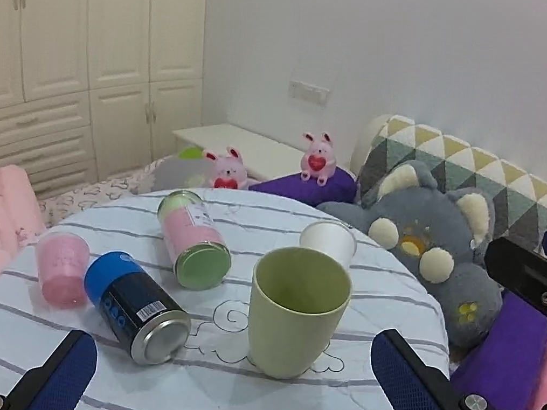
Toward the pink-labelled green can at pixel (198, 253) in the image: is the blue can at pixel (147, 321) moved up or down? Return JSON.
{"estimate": "up"}
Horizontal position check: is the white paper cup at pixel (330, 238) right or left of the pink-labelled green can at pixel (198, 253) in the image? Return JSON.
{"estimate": "right"}
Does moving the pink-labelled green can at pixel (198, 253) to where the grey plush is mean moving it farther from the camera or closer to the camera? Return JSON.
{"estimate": "farther"}
